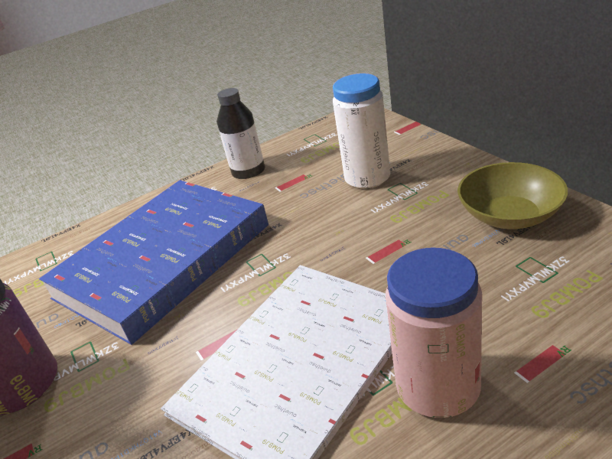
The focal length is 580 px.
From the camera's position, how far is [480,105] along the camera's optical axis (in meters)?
0.874

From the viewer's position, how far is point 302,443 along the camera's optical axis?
472mm

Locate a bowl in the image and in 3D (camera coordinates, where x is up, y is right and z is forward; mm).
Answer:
(512, 194), at (43, 254, 707)

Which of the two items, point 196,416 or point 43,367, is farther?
point 43,367

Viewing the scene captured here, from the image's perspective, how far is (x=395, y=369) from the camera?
48.1 cm

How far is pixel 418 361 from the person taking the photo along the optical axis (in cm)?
44.1

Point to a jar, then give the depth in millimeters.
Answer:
(435,330), 415 millimeters

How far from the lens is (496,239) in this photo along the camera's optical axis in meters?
0.652

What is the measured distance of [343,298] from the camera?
0.602 m

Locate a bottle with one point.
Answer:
(239, 136)

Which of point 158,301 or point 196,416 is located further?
point 158,301

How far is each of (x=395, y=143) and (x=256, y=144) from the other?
0.686ft

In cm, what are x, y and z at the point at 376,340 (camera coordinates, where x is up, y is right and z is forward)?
(-10.6, 6.7, 54.8)

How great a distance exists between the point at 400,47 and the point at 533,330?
59.8cm

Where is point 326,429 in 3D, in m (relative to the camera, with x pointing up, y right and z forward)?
(-0.167, 0.017, 0.479)

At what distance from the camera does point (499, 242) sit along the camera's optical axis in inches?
25.51

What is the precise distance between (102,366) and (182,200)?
0.852ft

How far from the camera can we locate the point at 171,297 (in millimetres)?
645

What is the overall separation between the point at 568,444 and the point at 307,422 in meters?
0.205
